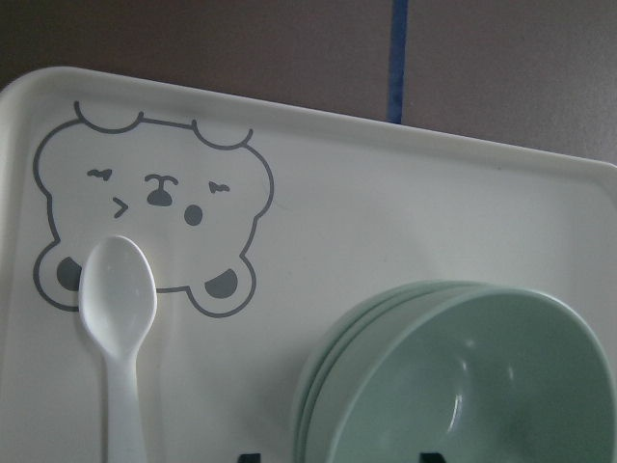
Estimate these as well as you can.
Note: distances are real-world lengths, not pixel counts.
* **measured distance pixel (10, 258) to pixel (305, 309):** 0.14 m
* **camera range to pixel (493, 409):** 0.23 m
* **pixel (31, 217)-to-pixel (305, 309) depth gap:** 0.03 m
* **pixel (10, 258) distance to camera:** 0.20 m
